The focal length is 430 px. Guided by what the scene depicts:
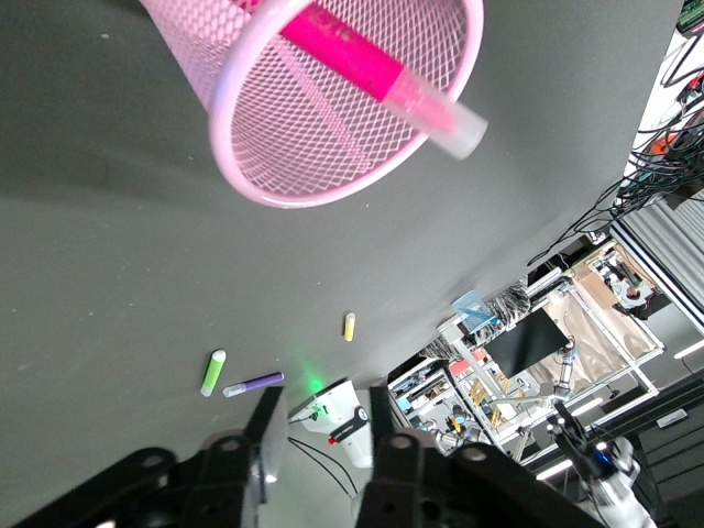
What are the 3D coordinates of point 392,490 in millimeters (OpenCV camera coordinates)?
(8, 47, 91)

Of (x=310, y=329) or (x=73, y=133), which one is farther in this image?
(x=310, y=329)

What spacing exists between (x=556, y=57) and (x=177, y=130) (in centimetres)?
32.2

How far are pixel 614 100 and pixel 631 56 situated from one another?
0.090 metres

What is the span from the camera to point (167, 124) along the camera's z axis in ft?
0.695

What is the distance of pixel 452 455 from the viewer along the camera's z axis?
0.111 m

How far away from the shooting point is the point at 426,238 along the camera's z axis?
0.582 meters

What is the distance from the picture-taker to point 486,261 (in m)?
0.940

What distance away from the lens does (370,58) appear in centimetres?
13.4

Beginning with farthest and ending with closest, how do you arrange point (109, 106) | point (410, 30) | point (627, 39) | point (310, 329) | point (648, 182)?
point (648, 182) → point (310, 329) → point (627, 39) → point (109, 106) → point (410, 30)

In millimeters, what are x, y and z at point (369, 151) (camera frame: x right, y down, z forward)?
(5, -46, 169)

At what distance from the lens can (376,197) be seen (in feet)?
1.316

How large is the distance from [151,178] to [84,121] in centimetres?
5.1

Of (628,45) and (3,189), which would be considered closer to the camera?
(3,189)

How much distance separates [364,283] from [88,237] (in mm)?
394

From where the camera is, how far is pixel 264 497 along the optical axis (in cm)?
13.0

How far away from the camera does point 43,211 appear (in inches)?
8.42

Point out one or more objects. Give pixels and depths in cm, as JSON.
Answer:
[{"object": "marker", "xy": [352, 56], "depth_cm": 13.4}, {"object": "pink cup", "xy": [319, 121], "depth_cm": 17.5}]
